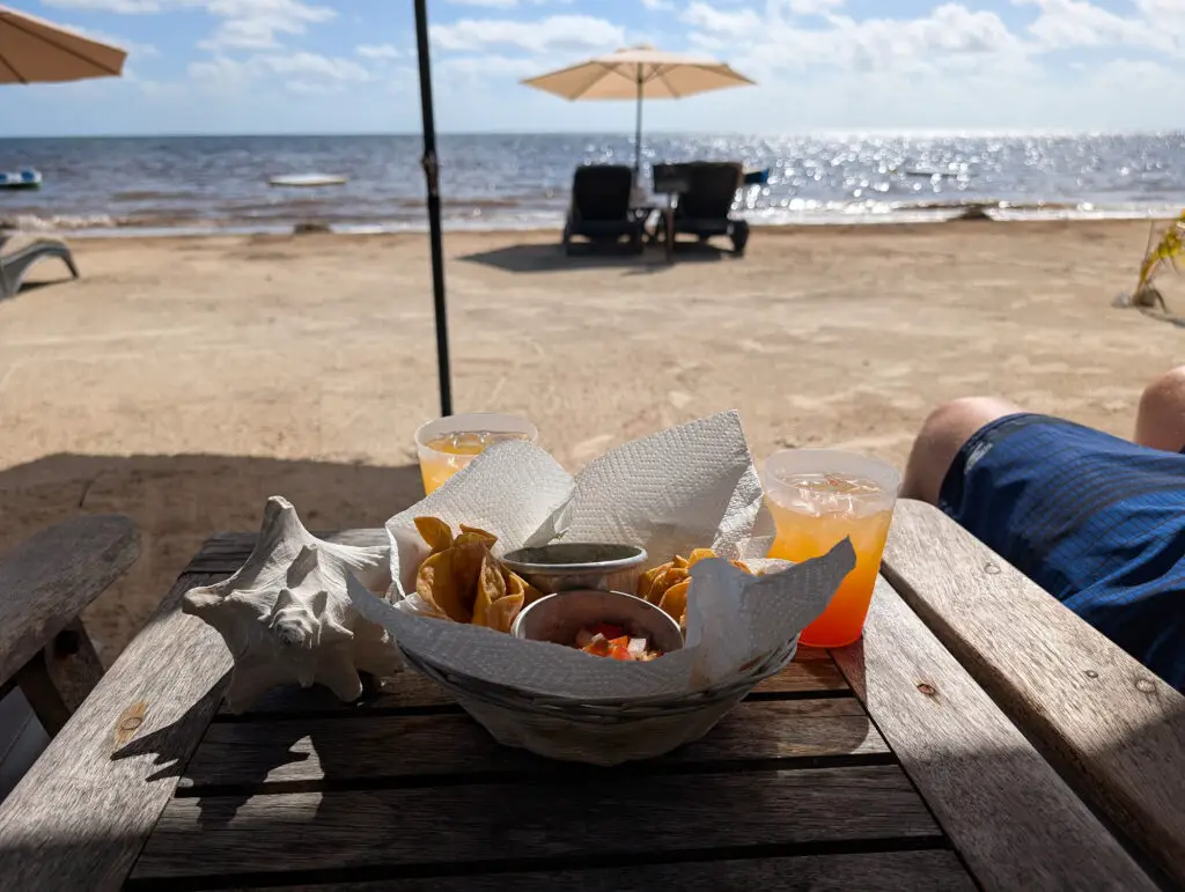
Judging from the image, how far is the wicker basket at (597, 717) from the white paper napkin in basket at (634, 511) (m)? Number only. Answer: 0.198
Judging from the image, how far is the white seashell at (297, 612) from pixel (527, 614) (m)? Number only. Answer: 0.125
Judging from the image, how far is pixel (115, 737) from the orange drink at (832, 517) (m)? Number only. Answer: 0.455
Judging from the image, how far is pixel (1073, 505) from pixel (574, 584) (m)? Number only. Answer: 0.557
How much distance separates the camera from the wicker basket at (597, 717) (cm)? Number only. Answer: 57.9
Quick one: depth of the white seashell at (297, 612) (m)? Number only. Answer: 0.648
